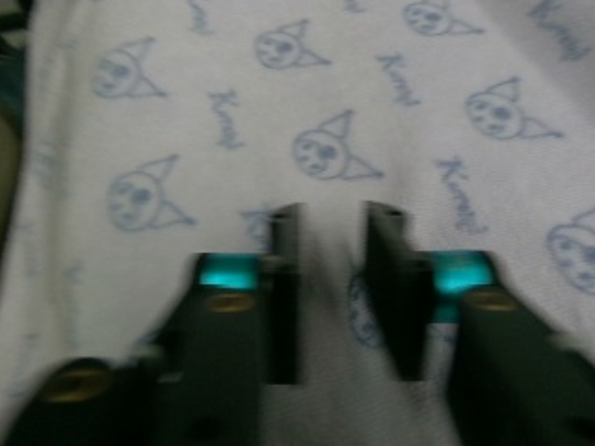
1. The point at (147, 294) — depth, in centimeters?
13.7 centimeters or so.
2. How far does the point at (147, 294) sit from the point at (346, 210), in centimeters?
My estimate is 7.9 centimeters.
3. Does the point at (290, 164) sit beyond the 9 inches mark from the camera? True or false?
False.
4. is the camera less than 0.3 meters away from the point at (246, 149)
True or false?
True.
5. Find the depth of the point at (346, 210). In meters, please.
0.158 meters or so.
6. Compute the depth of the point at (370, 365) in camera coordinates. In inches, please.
Estimated at 4.7 inches.
